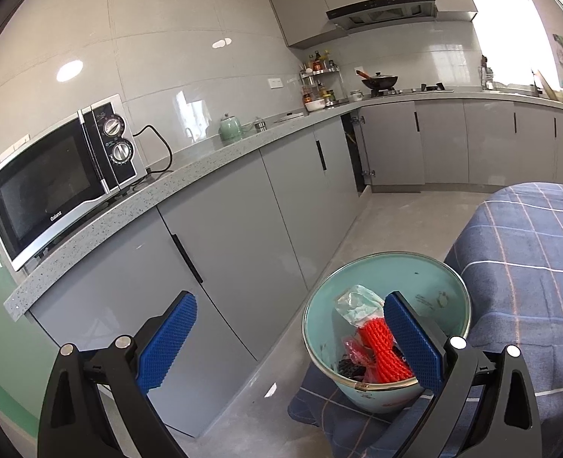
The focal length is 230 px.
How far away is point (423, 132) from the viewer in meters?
1.370

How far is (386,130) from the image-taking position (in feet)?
4.987

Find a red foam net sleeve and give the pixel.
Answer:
[382, 353]

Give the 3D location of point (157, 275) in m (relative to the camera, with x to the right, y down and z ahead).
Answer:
(-0.287, 0.107, 0.478)

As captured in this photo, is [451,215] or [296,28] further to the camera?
[296,28]

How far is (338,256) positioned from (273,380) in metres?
0.786

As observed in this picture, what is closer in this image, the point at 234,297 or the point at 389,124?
the point at 234,297

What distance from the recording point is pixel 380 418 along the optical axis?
0.893 feet

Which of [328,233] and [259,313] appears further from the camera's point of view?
[328,233]

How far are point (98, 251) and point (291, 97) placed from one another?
6.267 feet

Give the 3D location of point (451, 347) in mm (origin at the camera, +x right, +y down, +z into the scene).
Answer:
(54, 38, 53)

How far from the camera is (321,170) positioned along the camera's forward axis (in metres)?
1.078

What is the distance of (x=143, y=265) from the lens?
45.0 cm

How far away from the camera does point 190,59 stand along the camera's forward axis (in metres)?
1.022

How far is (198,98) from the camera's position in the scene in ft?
3.674

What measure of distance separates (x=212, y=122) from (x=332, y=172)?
747 mm

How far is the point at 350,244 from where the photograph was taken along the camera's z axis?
1368 millimetres

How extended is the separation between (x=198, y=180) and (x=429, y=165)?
5.449 feet
